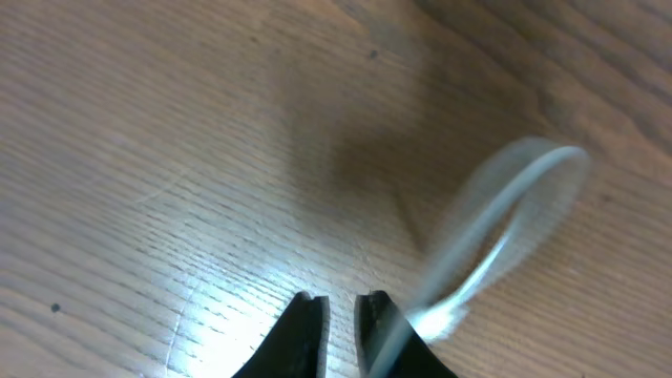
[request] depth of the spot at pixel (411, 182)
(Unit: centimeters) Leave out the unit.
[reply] 14.6
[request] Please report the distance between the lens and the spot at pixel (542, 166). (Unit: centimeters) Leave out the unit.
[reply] 14.7
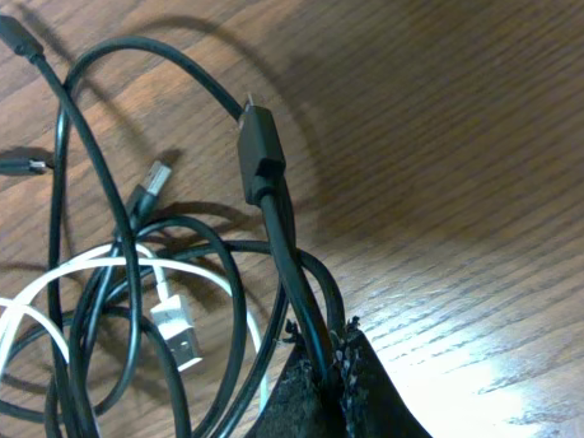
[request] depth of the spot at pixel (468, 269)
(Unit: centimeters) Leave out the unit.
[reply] 14.7
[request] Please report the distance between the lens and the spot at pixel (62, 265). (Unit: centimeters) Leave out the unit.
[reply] 18.9
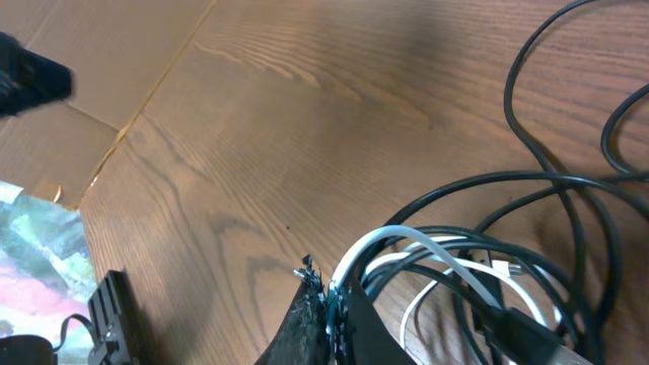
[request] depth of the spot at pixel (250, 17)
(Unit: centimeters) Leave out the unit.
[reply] 60.7
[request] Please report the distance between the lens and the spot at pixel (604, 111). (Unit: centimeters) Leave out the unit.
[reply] 21.9
